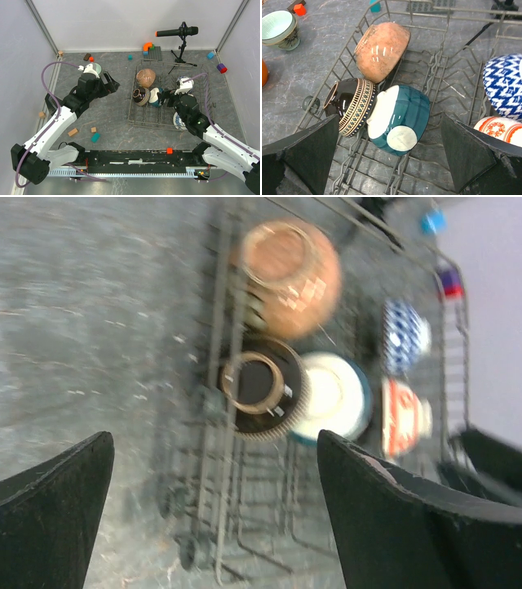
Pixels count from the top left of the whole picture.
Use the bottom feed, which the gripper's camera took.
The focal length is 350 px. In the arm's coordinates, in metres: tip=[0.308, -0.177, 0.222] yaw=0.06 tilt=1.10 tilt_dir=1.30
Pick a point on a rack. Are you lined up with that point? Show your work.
Rack: pixel (219, 467)
Spot straight below the gripper: (91, 437)
Error right in the image ≈ 0.143 m
Error up in the image ≈ -0.034 m
Image right, in the arm's axes = (cos(yaw), sin(yaw)) = (cos(0.06), sin(0.06)) = (0.998, 0.060)
Image up, in the arm's axes = (-sin(yaw), cos(yaw)) = (-0.060, 0.998)
Move = error right · image right + error up · image up = 0.143 · (0.998, 0.060) + (-0.034) · (-0.060, 0.998) = (0.145, -0.025) m
Target = tip + move = (0.308, -0.177) + (0.145, -0.025) = (0.453, -0.202) m
Distance to move = √(0.145² + (-0.025)²) = 0.147 m
Lined up (within 0.02 m)? 0.147 ≥ 0.02, so no
